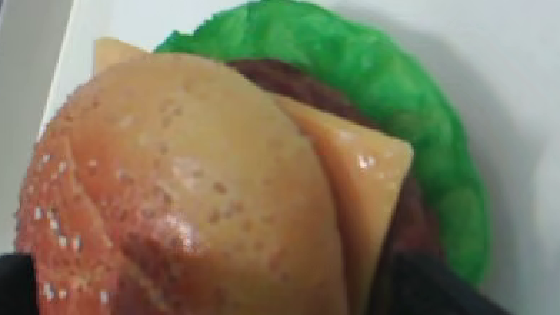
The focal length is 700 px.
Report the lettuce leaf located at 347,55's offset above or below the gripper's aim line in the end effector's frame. For the arm to point straight at the lettuce leaf located at 347,55, its up/down shift in the tool frame is 0.028 m up.
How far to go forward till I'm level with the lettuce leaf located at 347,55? The lettuce leaf located at 347,55 lies ahead of the gripper tips, along the gripper axis, by 0.065 m.
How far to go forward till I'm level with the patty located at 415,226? The patty located at 415,226 lies ahead of the gripper tips, along the gripper axis, by 0.031 m.
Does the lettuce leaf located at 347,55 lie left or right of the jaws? To bring the tool in line with the lettuce leaf located at 347,55, nudge it right.
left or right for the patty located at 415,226 Relative to the gripper, the patty located at 415,226 is on the right.
